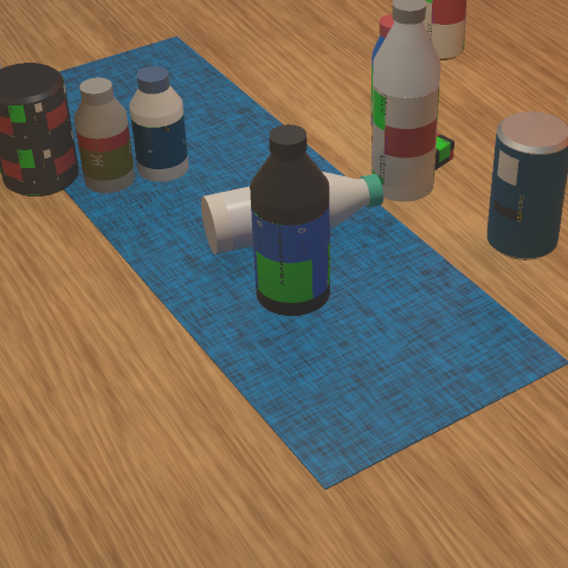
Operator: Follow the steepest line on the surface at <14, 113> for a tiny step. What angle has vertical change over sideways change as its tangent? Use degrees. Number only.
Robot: 90
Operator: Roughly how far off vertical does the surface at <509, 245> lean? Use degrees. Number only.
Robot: 0
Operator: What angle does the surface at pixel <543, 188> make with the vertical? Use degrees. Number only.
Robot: 0
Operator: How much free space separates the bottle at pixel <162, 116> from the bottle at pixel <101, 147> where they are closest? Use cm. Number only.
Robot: 0.4
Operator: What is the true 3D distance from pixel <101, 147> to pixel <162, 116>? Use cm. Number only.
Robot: 6.5
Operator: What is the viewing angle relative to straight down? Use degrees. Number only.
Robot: 51
